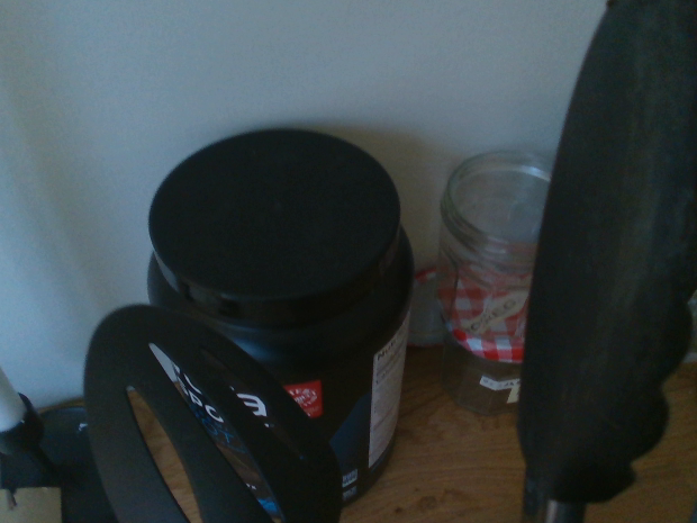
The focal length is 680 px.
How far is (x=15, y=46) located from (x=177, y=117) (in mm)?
74

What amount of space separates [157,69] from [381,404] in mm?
198

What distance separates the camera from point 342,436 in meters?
0.35

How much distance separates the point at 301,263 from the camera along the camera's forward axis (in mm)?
275

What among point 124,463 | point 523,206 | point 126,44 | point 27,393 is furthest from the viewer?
point 27,393

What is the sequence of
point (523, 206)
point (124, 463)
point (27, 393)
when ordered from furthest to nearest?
point (27, 393), point (523, 206), point (124, 463)

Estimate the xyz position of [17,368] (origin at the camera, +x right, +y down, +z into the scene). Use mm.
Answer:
(-218, 70, 453)

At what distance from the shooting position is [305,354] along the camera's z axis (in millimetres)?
286

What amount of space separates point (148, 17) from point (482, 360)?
271 millimetres

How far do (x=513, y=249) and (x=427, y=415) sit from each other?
17.5 cm

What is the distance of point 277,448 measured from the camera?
19.8cm

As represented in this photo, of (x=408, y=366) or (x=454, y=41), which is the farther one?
(x=408, y=366)

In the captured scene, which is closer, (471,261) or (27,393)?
(471,261)

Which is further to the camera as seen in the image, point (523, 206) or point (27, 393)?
point (27, 393)

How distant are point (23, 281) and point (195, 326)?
0.22 meters

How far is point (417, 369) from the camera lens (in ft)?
1.65

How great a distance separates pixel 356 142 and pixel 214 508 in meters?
0.23

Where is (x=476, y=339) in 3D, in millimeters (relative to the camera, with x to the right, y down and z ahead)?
(77, 47, 413)

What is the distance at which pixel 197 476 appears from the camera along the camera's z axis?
18.4 centimetres

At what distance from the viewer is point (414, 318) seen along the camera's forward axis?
1.627 feet

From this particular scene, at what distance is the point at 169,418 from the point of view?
196mm

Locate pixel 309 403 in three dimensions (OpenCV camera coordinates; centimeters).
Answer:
(-1.8, 6.5, 31.0)

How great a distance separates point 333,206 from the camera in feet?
0.97
